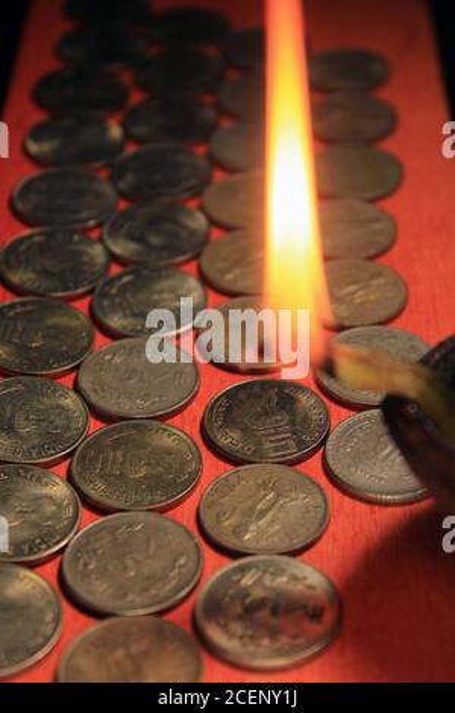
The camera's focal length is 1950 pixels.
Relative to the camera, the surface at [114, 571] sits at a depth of 14.2 inches.
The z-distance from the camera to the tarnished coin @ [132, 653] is 13.5 inches.
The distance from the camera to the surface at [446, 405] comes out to 13.1 inches.
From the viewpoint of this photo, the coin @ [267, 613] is 13.8 inches away.
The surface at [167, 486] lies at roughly 15.0 inches from the camera.
